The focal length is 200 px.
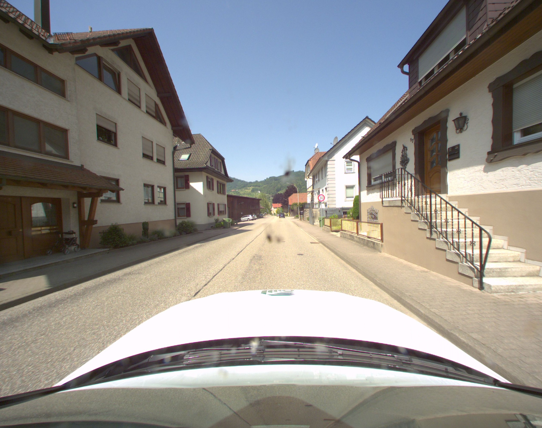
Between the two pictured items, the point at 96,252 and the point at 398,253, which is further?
the point at 96,252

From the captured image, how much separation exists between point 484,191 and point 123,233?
41.4ft

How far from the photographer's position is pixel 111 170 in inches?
396

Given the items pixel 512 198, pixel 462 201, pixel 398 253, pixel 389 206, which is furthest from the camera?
pixel 389 206

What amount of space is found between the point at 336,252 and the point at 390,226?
207 centimetres

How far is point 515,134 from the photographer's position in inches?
160

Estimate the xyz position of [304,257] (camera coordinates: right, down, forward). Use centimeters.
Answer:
(103, 154, 716)

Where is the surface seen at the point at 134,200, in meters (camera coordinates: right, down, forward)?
(-8.00, -0.68, 11.54)

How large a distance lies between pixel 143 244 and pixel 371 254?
10.5 m

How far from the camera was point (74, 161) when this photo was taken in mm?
7959

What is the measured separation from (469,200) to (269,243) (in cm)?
757

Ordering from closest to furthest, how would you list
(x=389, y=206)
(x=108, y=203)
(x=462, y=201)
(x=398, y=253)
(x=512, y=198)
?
(x=512, y=198) → (x=462, y=201) → (x=398, y=253) → (x=389, y=206) → (x=108, y=203)

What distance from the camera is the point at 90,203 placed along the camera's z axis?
29.1ft

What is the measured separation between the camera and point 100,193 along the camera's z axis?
800cm

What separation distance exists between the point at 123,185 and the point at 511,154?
14.3 meters

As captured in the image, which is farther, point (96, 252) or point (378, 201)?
point (378, 201)

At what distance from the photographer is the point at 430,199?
551cm

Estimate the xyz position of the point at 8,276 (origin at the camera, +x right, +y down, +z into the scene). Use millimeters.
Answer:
(-6884, 1617, 5241)

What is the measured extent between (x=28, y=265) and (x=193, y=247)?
5.25 meters

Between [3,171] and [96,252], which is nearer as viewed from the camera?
[3,171]

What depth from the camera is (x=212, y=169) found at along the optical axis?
22.1 metres

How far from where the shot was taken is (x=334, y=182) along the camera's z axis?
20.3 m

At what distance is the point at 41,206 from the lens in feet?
26.0
